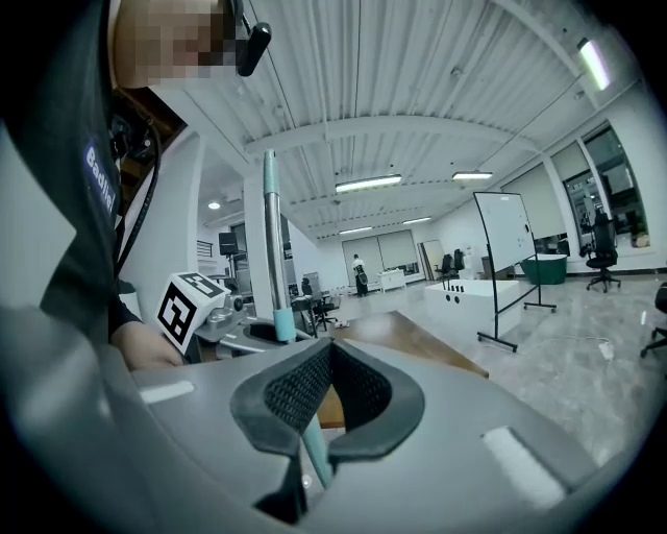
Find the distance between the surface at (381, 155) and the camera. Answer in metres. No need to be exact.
2.3 m
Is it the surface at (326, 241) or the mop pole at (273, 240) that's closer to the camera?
the mop pole at (273, 240)
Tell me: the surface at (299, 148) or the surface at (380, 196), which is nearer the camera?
the surface at (299, 148)
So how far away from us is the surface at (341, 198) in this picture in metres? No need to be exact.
3.4 m
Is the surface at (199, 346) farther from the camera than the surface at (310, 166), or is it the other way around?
the surface at (310, 166)
